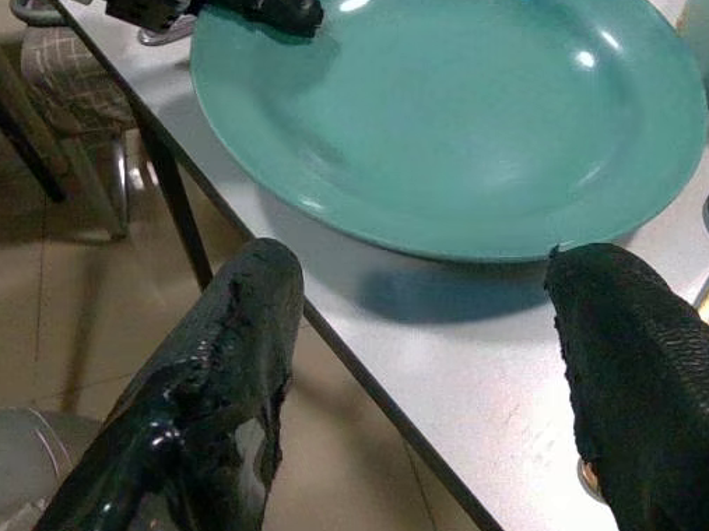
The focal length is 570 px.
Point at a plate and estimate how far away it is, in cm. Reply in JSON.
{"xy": [443, 73], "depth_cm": 28.5}
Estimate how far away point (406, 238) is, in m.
0.20
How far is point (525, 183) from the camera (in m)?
0.25
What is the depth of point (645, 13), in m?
0.28
